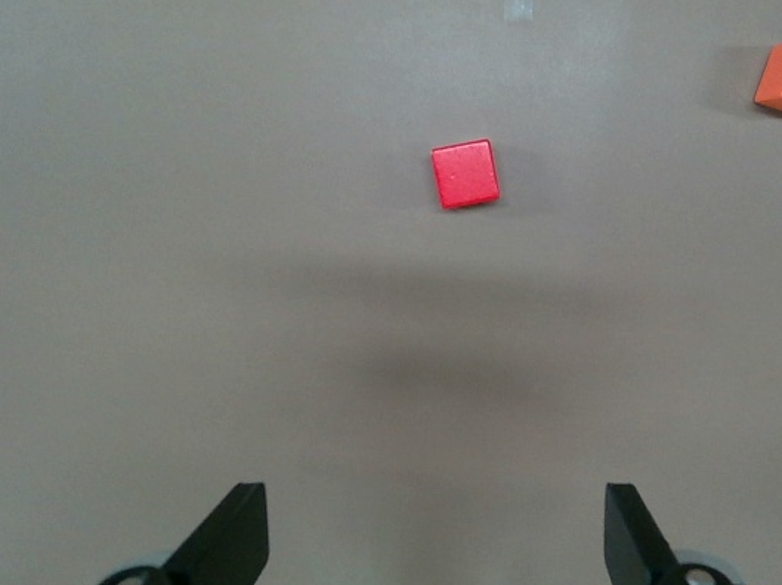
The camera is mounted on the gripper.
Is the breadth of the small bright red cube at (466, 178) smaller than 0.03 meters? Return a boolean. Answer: False
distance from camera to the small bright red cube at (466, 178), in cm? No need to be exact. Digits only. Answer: 47
